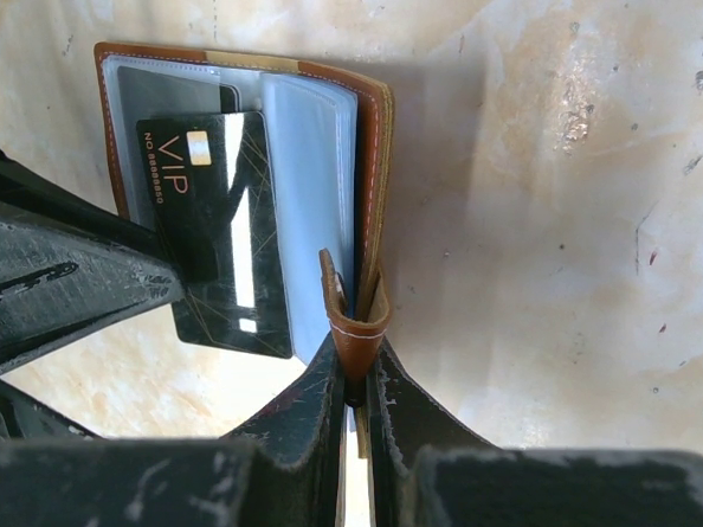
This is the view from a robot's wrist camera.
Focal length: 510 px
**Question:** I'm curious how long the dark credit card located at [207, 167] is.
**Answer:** 8.7 cm.

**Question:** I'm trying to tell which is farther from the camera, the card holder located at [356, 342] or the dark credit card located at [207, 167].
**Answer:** The dark credit card.

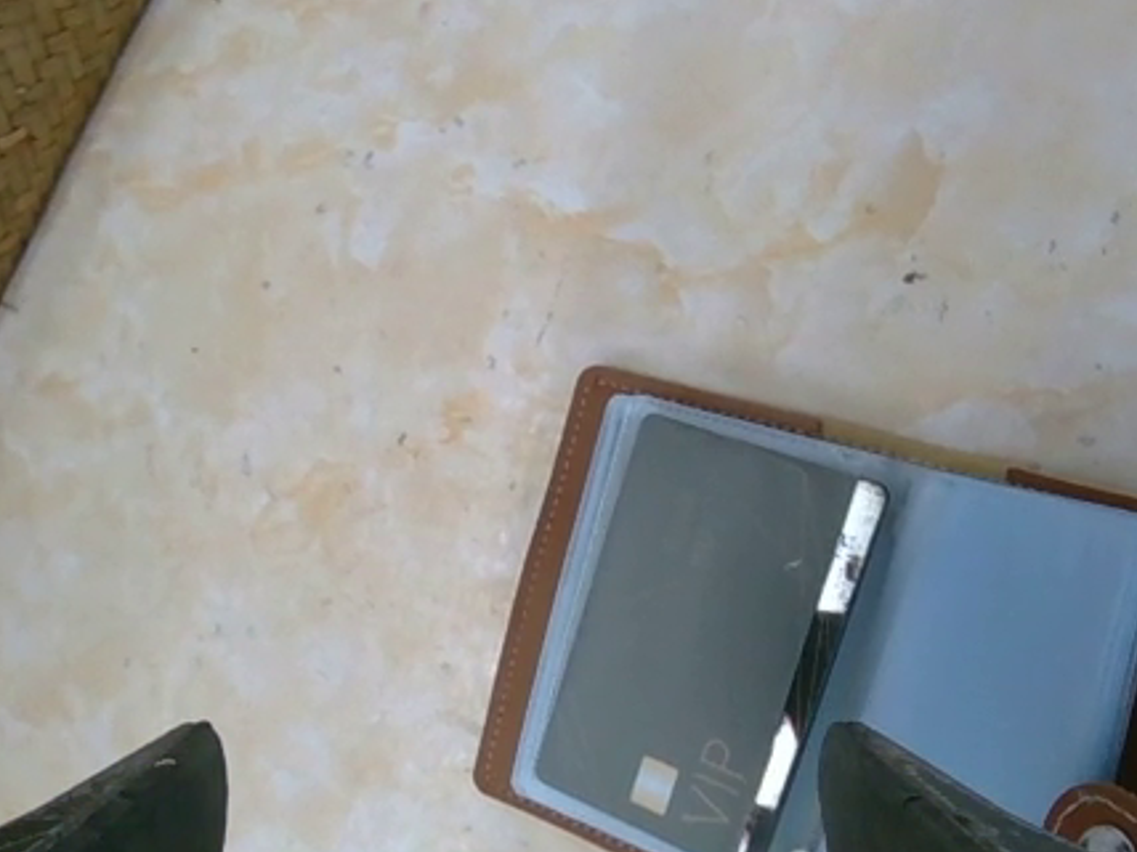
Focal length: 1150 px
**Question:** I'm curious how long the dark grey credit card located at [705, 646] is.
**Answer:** 8.4 cm.

